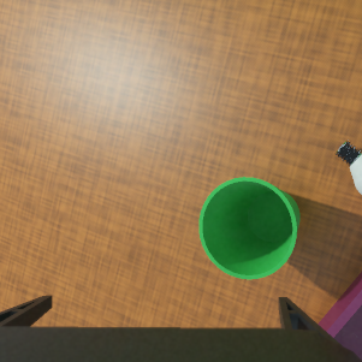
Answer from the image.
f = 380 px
Query: how far past the cup near (x=248, y=227) is point (x=2, y=190), depth-wise
(a) 146 mm
(b) 254 mm
Result: (a) 146 mm
Query: Estimate the camera's range to point (x=134, y=88).
(a) 409 mm
(b) 577 mm
Result: (a) 409 mm
Query: What's the range from the camera to point (x=172, y=212)?
(a) 648 mm
(b) 390 mm
Result: (b) 390 mm
Query: Distance of point (x=207, y=319) from the lens?
(a) 374 mm
(b) 692 mm
Result: (a) 374 mm
Query: If you measured from the camera, would point (x=17, y=246) or point (x=353, y=236) be closer?
(a) point (x=17, y=246)
(b) point (x=353, y=236)
Result: (b) point (x=353, y=236)
Query: How much distance separates the camera from point (x=35, y=187)?
(a) 470 mm
(b) 111 mm
(c) 228 mm
Result: (a) 470 mm
Query: Find the real distance, not the image one, between point (x=35, y=187) and the cup near (x=248, y=227).
(a) 257 mm
(b) 1164 mm
(c) 547 mm
Result: (a) 257 mm
